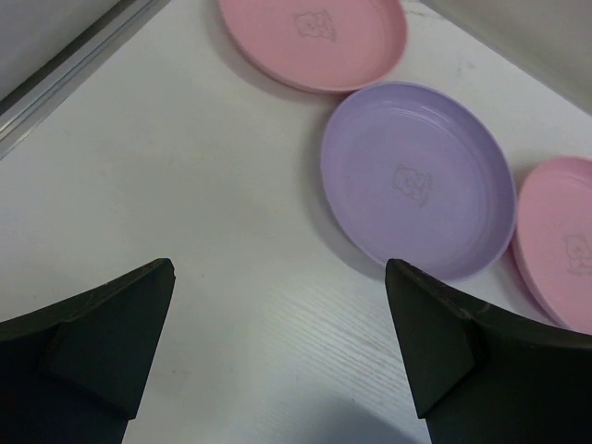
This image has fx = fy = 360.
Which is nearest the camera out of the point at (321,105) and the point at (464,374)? point at (464,374)
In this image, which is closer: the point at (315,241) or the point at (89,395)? point at (89,395)
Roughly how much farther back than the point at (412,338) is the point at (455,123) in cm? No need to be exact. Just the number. 25
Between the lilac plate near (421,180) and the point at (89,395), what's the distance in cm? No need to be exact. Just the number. 33
